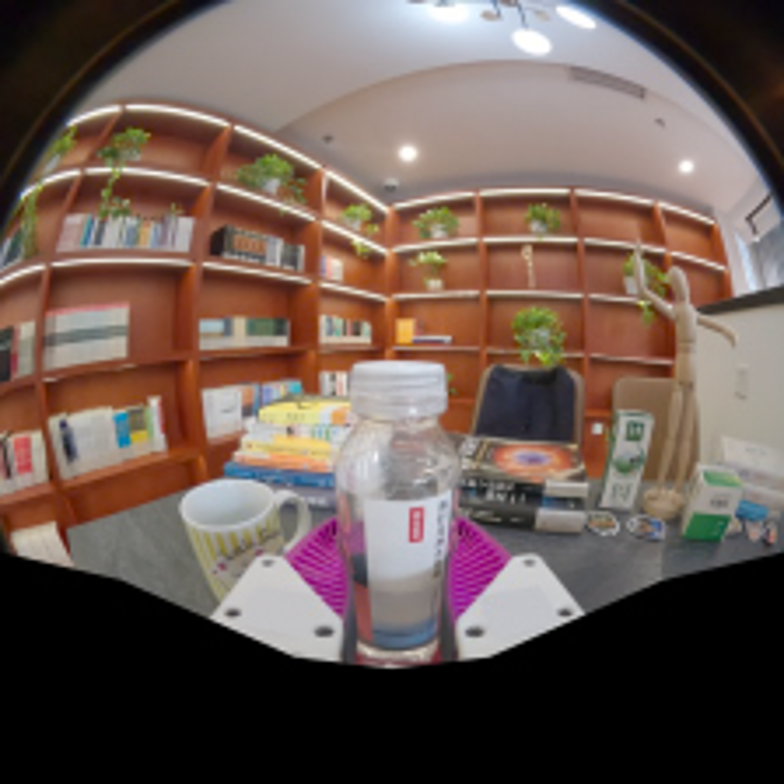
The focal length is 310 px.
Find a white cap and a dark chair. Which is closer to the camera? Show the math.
White cap: pixel (397, 383), depth ~ 10.8 cm
Dark chair: pixel (530, 404), depth ~ 89.1 cm
Compare the depths: 10.8 < 89.1
Closer: white cap
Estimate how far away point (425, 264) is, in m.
2.30
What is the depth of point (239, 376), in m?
1.59
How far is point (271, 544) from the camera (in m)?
0.19
